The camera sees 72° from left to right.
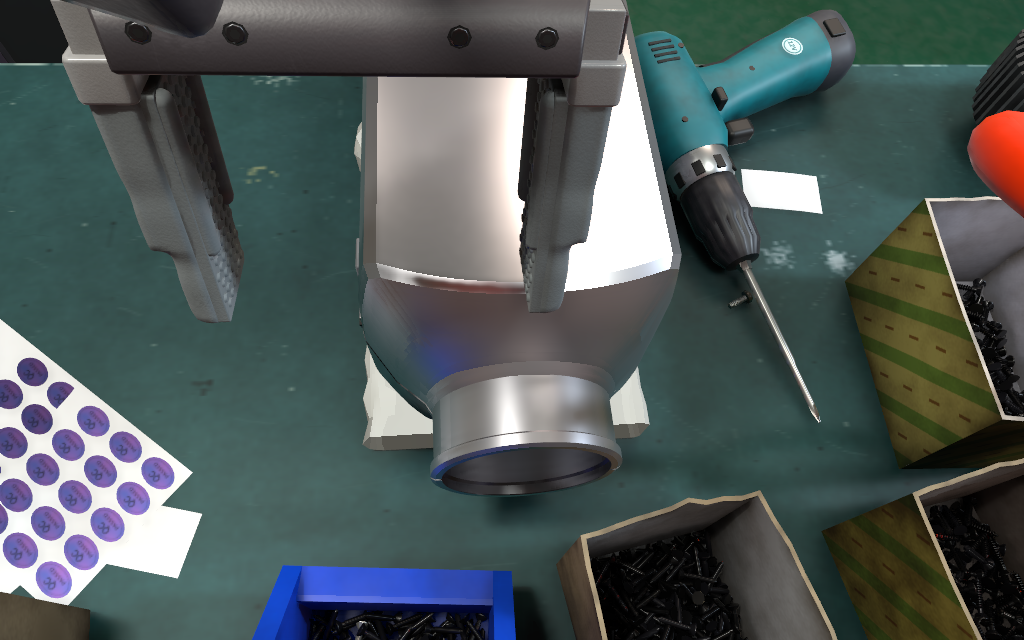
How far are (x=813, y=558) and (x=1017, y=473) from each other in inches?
4.03

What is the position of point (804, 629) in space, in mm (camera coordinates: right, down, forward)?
(120, 127, 290)

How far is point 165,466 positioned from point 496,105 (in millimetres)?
247

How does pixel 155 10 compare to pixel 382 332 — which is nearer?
pixel 155 10

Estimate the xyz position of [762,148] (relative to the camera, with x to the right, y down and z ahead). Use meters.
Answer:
(0.174, -0.119, 0.492)

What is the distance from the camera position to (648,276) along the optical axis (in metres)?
0.26

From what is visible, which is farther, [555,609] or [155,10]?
[555,609]

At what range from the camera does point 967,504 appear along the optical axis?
14.83 inches

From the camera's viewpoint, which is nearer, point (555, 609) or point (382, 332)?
point (382, 332)

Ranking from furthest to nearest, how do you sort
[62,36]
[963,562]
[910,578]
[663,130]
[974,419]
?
1. [62,36]
2. [663,130]
3. [963,562]
4. [974,419]
5. [910,578]

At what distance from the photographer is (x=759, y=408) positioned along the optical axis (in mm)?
402

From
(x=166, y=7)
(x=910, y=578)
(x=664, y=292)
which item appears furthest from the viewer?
(x=910, y=578)

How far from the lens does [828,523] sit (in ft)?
1.23

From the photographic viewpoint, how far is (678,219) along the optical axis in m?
0.46

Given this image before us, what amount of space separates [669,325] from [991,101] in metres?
0.27

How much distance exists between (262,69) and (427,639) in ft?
0.86

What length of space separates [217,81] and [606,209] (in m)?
0.34

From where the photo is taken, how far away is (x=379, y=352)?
0.30 metres

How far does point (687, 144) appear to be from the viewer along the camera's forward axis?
0.43 meters

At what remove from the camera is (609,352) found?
0.28 m

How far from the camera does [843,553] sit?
14.04 inches

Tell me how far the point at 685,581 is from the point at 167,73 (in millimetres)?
304

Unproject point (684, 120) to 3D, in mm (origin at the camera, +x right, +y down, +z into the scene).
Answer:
(106, -122, 434)
